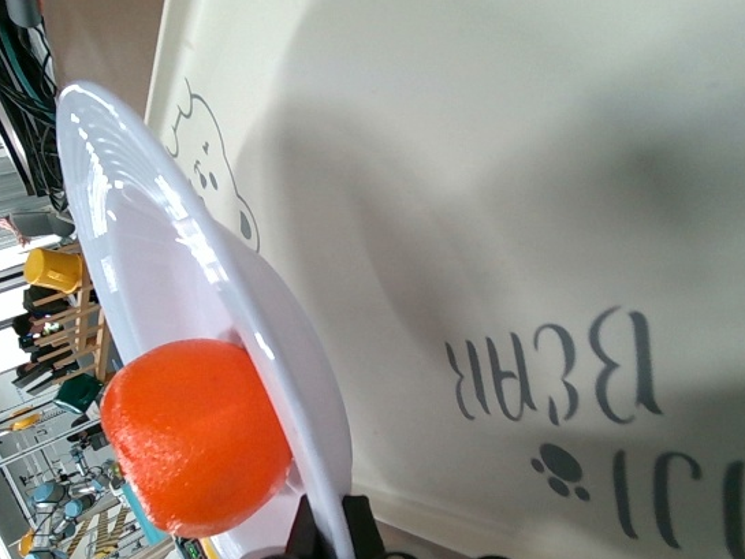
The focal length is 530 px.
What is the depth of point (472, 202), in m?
0.149
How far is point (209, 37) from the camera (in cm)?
23.9
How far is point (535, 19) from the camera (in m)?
0.112
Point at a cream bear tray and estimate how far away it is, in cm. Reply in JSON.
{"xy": [551, 204], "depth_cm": 12.7}
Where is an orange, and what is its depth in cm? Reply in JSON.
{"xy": [194, 435], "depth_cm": 16.8}
